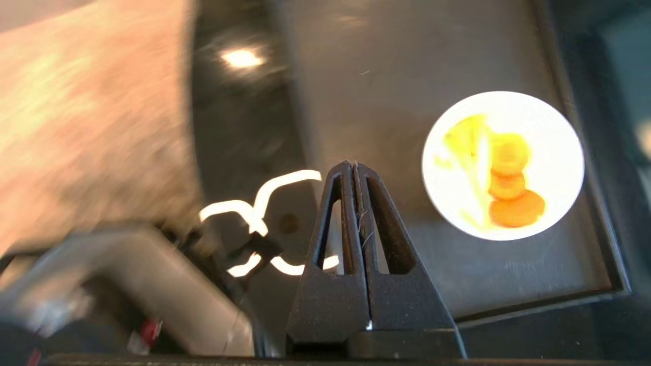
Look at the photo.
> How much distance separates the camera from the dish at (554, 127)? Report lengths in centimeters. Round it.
26
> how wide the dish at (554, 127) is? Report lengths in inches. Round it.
5
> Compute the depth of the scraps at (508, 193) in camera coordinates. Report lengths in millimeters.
287
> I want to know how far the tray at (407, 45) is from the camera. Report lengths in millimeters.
318
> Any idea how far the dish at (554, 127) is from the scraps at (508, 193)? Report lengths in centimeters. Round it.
6
